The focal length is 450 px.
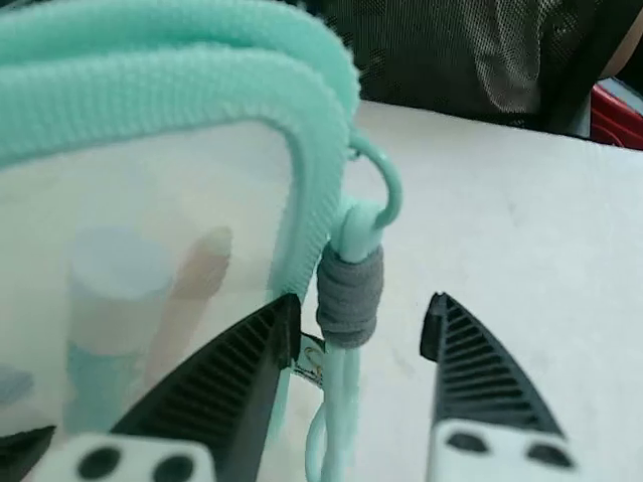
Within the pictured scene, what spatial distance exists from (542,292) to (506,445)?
263 mm

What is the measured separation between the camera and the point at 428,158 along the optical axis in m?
0.421

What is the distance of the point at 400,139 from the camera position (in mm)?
442

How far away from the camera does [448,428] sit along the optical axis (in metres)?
0.086

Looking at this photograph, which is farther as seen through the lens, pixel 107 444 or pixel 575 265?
pixel 575 265

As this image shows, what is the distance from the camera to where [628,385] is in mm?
267

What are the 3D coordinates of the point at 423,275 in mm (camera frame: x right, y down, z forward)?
(72, 24, 322)

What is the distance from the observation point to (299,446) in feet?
0.784

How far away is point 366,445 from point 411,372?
5.1cm

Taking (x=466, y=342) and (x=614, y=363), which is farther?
(x=614, y=363)

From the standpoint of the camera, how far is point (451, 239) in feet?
1.139

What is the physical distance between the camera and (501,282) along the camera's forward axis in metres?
0.320

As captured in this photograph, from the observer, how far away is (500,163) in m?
0.418

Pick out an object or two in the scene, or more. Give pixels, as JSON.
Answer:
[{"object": "pale blue-white cylinder", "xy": [105, 292]}, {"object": "mint-green pull cord", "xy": [336, 423]}, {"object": "tan stick", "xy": [195, 282]}]

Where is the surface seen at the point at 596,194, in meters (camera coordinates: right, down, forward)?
(0.239, -0.040, 0.391)

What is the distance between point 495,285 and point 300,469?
0.180 metres

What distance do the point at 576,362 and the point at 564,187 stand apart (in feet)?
0.591
